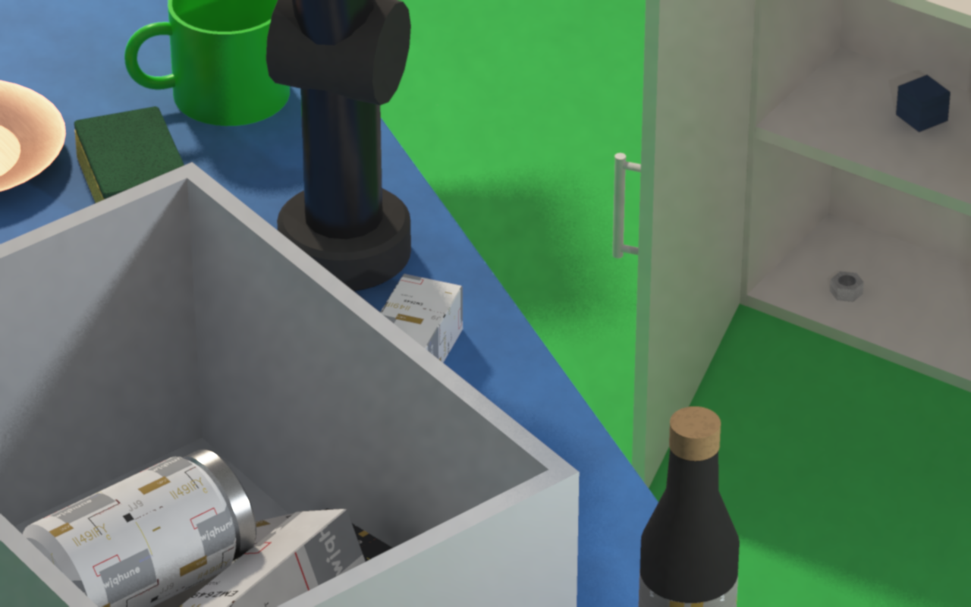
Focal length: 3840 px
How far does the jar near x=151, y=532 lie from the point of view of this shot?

approximately 2.26 m

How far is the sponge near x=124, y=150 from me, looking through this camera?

approximately 2.84 m

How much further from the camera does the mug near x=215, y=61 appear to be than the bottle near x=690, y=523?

approximately 0.59 m

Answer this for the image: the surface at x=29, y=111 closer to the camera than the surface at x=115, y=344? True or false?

false

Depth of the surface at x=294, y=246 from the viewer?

approximately 2.43 m

